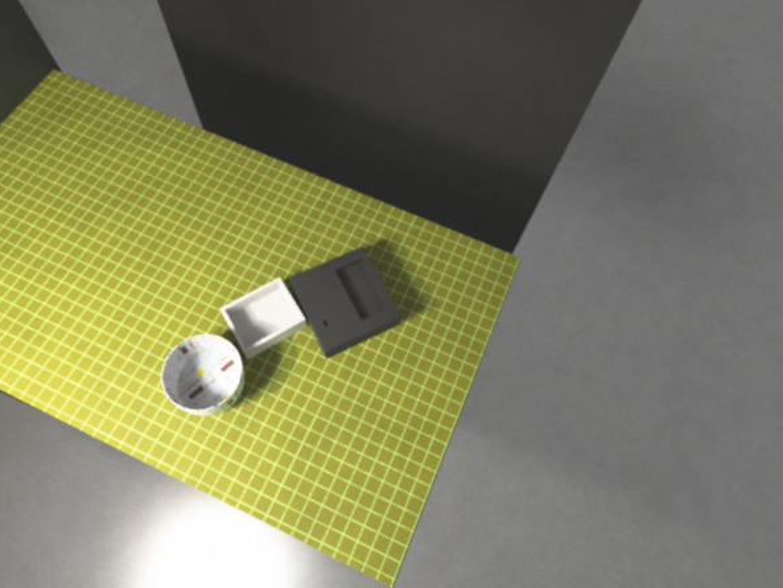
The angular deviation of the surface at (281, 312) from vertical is 90°.
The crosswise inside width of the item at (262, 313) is 0.07 meters.
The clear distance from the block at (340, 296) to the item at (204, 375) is 0.11 meters.
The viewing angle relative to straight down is 24°.
